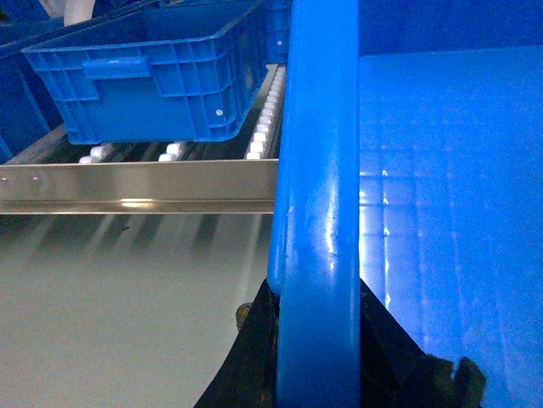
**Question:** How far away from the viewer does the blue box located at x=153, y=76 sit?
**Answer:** approx. 52.2 centimeters

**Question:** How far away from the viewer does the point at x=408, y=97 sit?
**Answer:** approx. 26.5 centimeters

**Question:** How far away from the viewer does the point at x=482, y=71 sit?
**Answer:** approx. 27.0 centimeters

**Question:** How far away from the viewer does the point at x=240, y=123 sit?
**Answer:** approx. 62.4 centimeters

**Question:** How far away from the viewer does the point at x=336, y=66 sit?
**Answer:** approx. 8.5 centimeters

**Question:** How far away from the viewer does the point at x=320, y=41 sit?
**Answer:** approx. 8.8 centimeters

